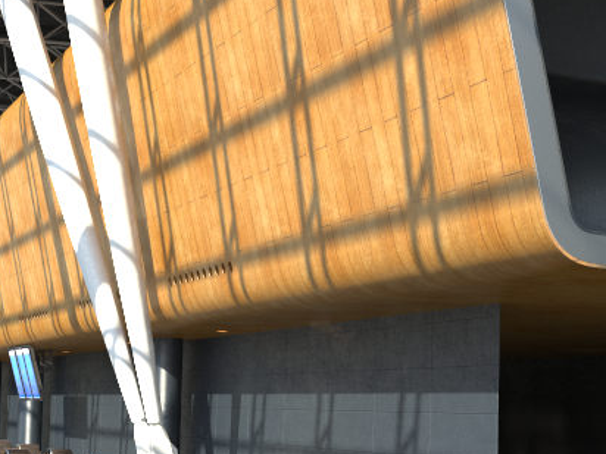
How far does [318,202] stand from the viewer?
15.1 metres

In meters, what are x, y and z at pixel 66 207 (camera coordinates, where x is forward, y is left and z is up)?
(22.85, 4.02, 0.30)

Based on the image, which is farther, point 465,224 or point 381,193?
point 381,193

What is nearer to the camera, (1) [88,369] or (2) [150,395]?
(2) [150,395]

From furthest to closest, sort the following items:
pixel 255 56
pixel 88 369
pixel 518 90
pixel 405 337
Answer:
pixel 88 369 > pixel 405 337 > pixel 255 56 > pixel 518 90

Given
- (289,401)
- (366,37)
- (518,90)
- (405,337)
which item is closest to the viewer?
(518,90)

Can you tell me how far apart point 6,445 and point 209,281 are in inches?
543

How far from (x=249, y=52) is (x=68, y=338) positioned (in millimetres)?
13153

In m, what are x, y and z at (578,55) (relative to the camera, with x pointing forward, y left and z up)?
(18.63, -3.95, 2.46)

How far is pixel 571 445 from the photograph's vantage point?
102 feet

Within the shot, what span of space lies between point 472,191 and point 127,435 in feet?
60.5

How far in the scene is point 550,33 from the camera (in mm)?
18485

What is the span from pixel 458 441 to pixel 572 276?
4.24 meters

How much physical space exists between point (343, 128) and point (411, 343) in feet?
12.8

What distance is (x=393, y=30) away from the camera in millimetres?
12883

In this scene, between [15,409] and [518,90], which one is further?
[15,409]

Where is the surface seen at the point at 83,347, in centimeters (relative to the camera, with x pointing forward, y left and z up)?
(2999, 499, -277)

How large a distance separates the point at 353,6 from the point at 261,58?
2.54 metres

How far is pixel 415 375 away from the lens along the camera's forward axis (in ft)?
55.1

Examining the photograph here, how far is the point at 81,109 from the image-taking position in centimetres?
2309

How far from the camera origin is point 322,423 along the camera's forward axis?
19.4 meters

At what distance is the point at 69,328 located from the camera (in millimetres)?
26913

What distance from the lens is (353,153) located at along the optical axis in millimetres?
14084
